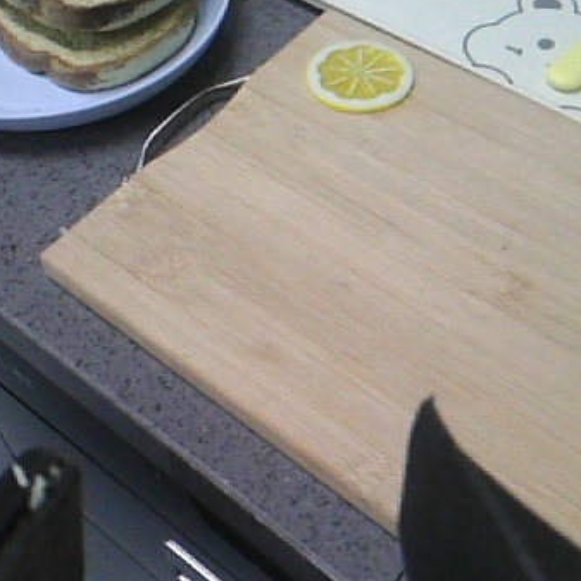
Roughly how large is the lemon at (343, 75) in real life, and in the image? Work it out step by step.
True size: about 5.8 cm
Edge pixels: (306, 75), (412, 75)
Size in pixels = 412 - 306 = 106 px
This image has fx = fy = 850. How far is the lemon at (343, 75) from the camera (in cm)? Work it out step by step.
Depth = focal length * true size / size in pixels = 850 * 5.8 / 106 = 46.5 cm
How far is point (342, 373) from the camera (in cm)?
36.4
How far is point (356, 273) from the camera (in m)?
0.394
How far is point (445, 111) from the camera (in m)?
0.454
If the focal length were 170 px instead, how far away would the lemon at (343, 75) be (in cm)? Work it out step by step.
Depth = focal length * true size / size in pixels = 170 * 5.8 / 106 = 9.3 cm
